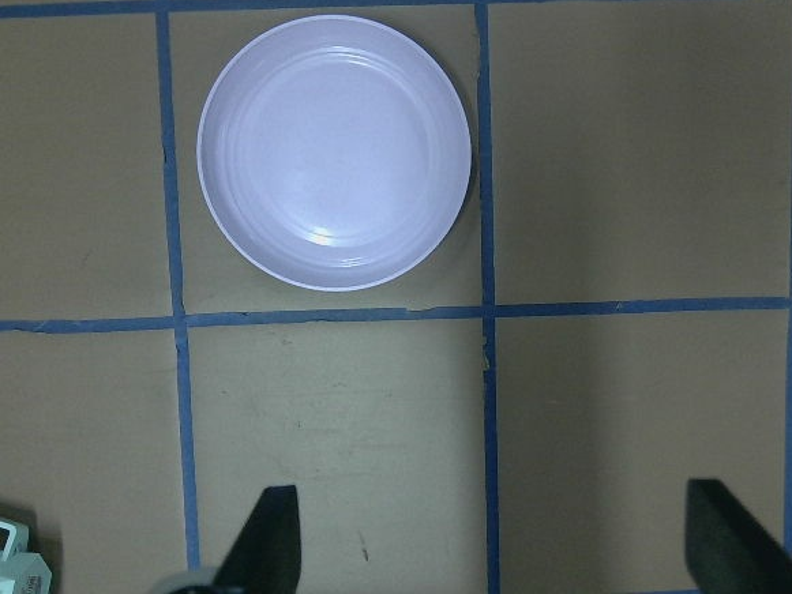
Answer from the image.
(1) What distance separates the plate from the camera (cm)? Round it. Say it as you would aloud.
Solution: Forty-eight centimetres.
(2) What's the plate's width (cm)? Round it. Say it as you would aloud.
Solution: Twenty centimetres.
